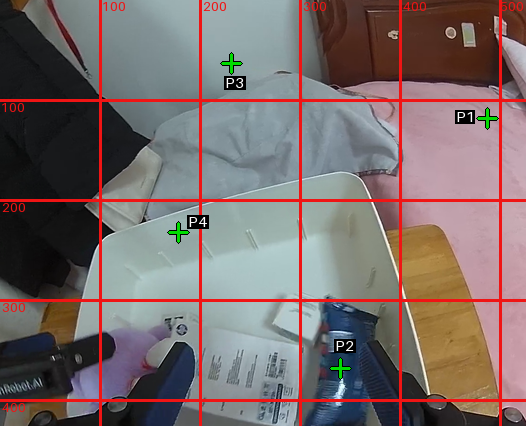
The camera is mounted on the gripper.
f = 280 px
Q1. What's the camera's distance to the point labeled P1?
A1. About 0.544 m.

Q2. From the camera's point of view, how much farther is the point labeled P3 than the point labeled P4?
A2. About 0.490 m.

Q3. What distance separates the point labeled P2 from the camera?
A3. About 0.189 m.

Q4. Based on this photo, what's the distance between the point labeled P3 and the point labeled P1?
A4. About 0.735 m.

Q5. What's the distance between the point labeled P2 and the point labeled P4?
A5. About 0.220 m.

